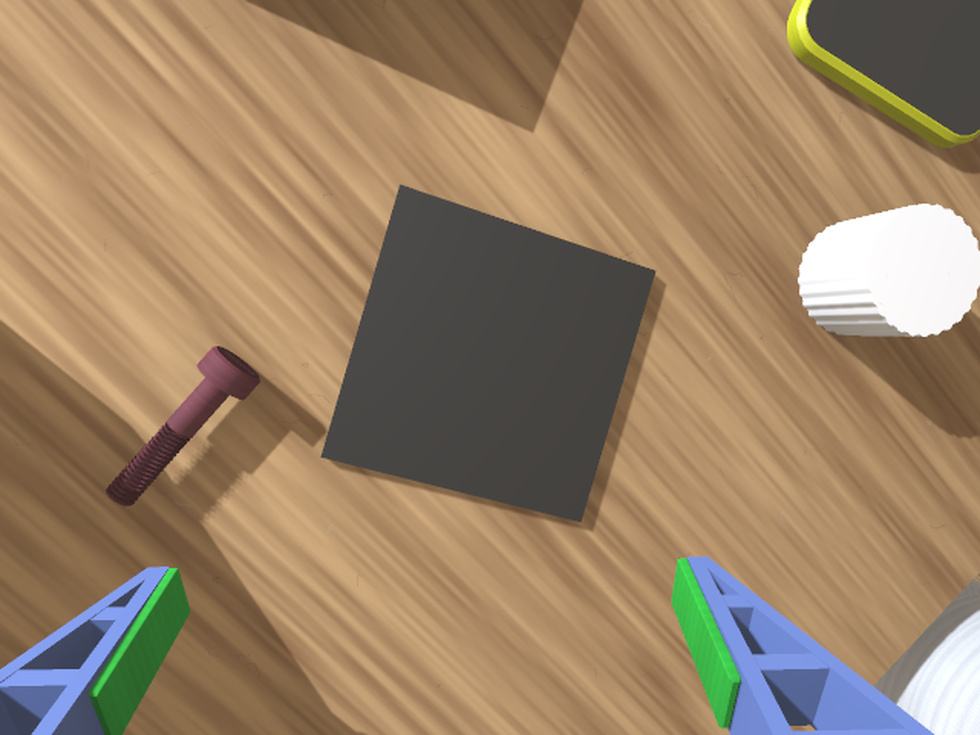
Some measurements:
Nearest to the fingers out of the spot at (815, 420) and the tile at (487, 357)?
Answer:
Comparing the spot at (815, 420) with the tile at (487, 357), the fingertips are nearer to the tile at (487, 357).
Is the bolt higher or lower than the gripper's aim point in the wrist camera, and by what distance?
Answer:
To bring the jaws onto the bolt vertically in the wrist view, the gripper should travel 5 millimetres up.
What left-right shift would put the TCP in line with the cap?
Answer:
With respect to the gripper tips, the lateral displacement of the cap is 125 millimetres right.
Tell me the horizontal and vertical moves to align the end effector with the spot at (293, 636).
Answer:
Depth aside, aligning with the spot at (293, 636) needs a move of 46 millimetres left and 62 millimetres down.
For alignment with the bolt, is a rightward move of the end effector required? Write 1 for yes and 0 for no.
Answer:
0
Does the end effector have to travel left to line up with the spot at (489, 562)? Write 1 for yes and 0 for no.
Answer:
0
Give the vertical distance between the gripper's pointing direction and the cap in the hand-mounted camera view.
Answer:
In the wrist camera image, the vertical offset of the cap from the gripper's pointing line is 38 millimetres up.
